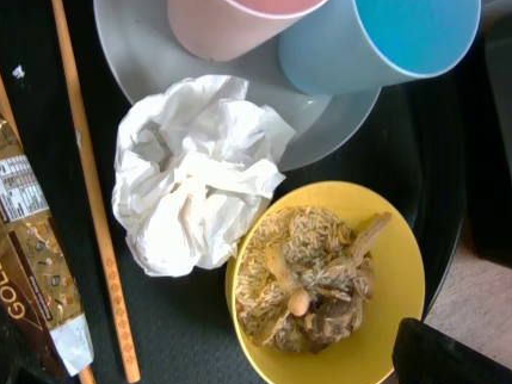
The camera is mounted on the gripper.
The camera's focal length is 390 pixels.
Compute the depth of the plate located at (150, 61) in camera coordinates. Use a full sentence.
Along the camera's viewing axis, the plate located at (150, 61) is 22.4 centimetres out.
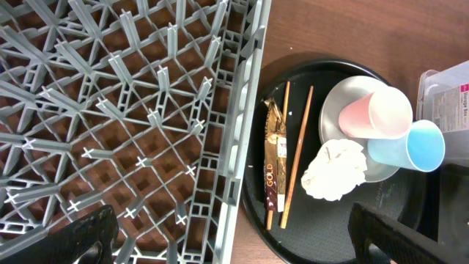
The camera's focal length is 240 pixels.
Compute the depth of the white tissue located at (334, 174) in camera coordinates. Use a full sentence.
Along the camera's viewing axis, the white tissue located at (334, 174) is 35.2 centimetres out.
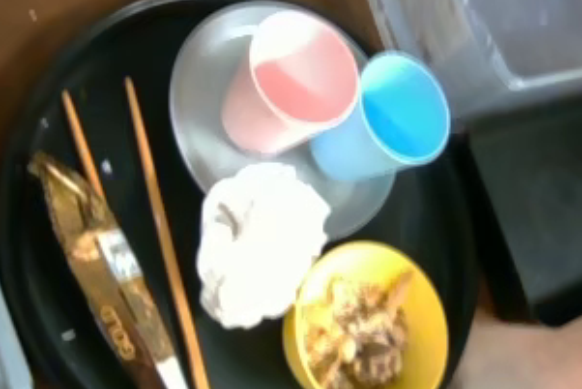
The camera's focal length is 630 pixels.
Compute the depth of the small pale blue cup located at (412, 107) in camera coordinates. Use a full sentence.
Along the camera's viewing axis, the small pale blue cup located at (412, 107) is 44.8 centimetres out.
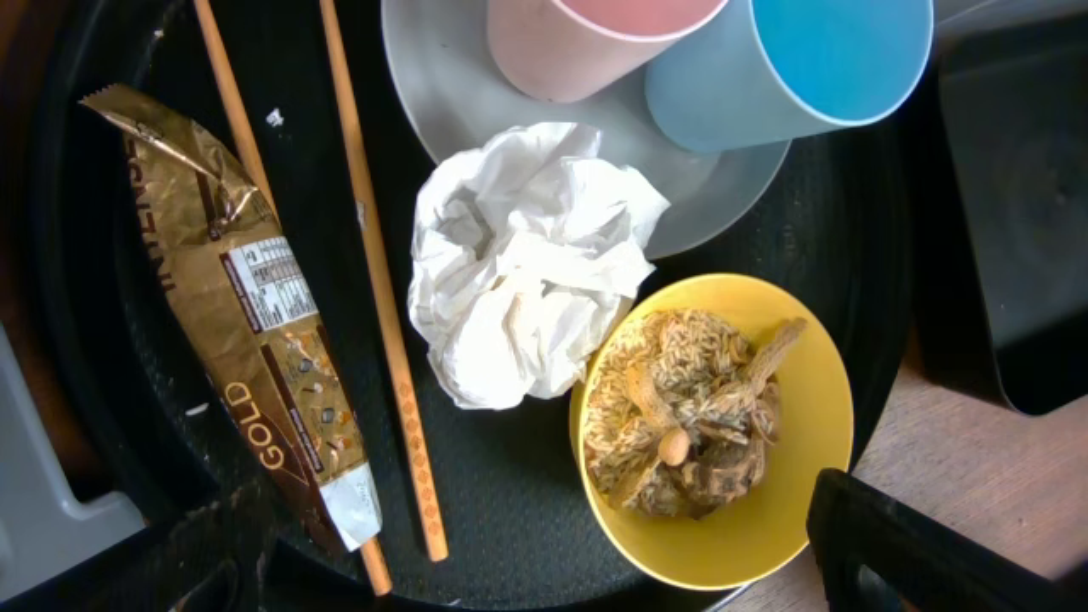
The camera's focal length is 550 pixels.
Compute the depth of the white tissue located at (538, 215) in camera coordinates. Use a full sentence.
Along the camera's viewing axis, the white tissue located at (538, 215) is 18.4 centimetres out.
